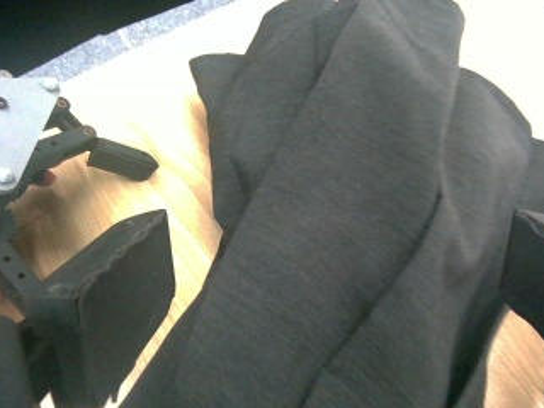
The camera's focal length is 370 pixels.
Q1. Next: the surface at 182,211 or the surface at 220,300, which is closer to the camera?
A1. the surface at 220,300

Q2. Camera-to-dark cloth near 344,211 range? A rough figure will do.
A2. approx. 16 cm

Q3. Is the surface at 371,221 farther from the camera than the surface at 538,140?
A3. no

Q4. Is the surface at 233,354 further back in the scene than the surface at 464,289?
A4. no

